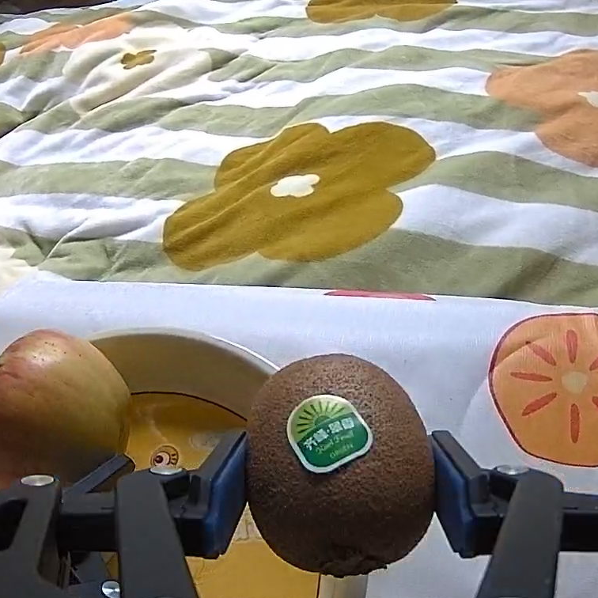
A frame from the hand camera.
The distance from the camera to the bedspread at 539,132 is 64.2 centimeters.
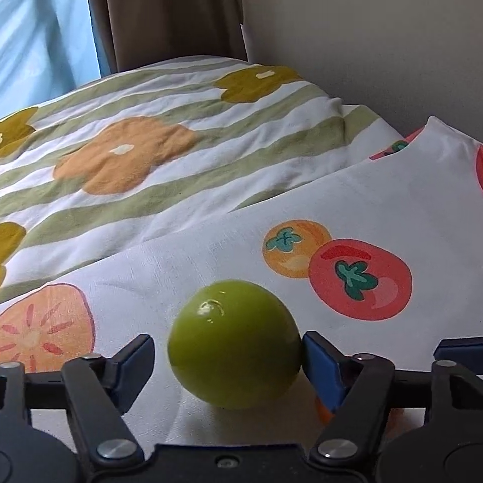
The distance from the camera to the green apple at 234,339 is 12.8 centimeters.
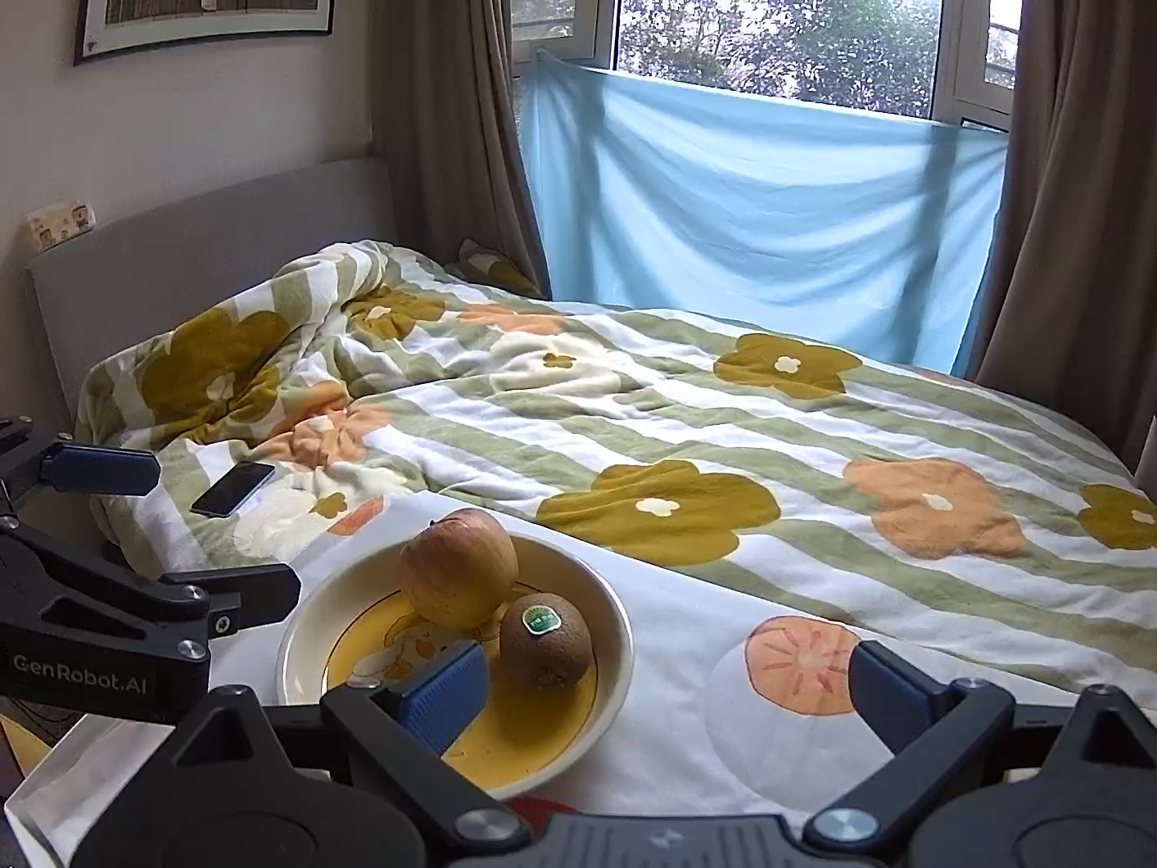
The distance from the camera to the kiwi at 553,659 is 29.9 centimeters.
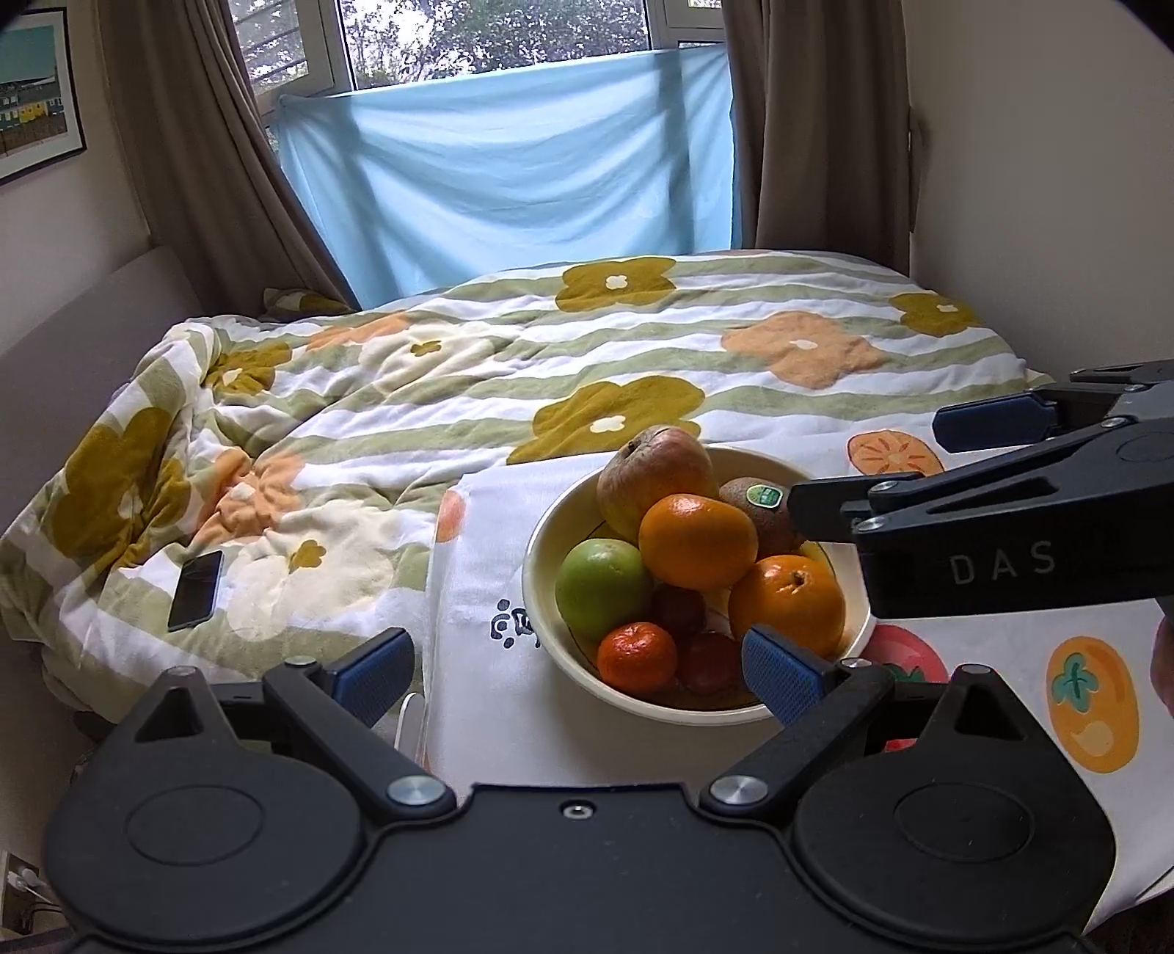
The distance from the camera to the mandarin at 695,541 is 24.6 centimeters.
